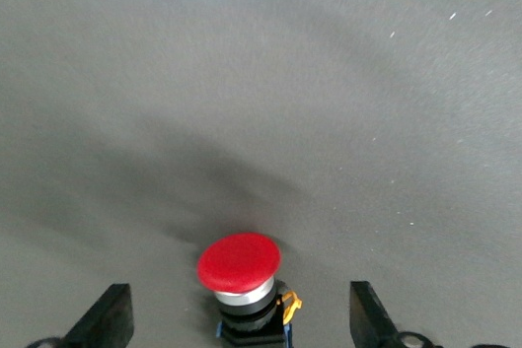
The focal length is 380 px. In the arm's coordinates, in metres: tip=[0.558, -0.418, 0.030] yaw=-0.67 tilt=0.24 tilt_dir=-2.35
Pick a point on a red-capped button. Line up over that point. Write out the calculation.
Red-capped button: at (245, 302)
Spot straight below the gripper: (243, 300)
Error right in the picture ≈ 0.000 m
Error up in the picture ≈ -0.001 m
Picture right, in the arm's axes = (cos(yaw), sin(yaw)) = (cos(-0.67), sin(-0.67)) = (0.784, -0.621)
Picture up, in the arm's axes = (-sin(yaw), cos(yaw)) = (0.621, 0.784)
Move = error right × picture right + error up × picture up = 0.000 × (0.784, -0.621) + (-0.001) × (0.621, 0.784) = (-0.001, -0.001) m
New position = tip + move = (0.558, -0.418) + (-0.001, -0.001) = (0.557, -0.419) m
Length of the move = √((-0.001)² + (-0.001)²) = 0.001 m
Lined up to begin with (within 0.02 m)? 0.001 < 0.02, so yes
